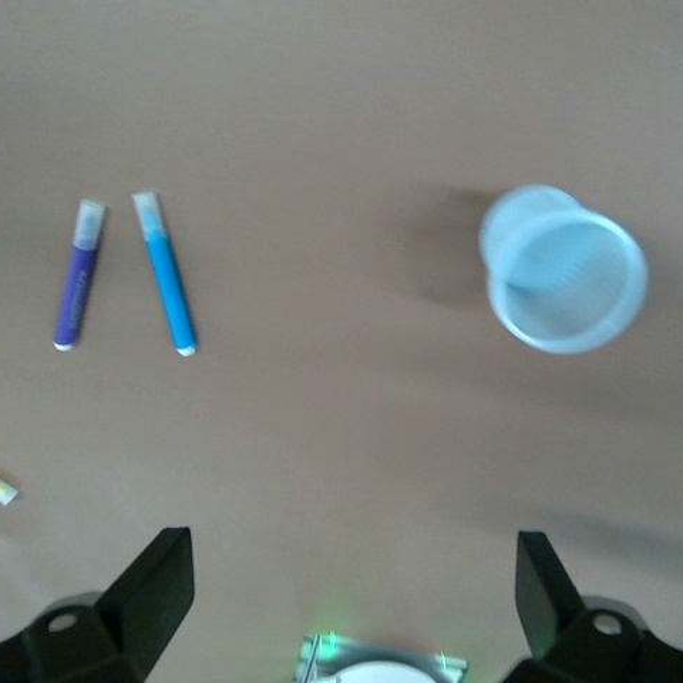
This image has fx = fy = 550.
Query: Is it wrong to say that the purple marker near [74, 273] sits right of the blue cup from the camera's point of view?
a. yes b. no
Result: a
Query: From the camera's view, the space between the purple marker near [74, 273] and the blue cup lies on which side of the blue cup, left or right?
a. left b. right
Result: a
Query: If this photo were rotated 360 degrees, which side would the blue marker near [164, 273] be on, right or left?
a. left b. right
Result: a
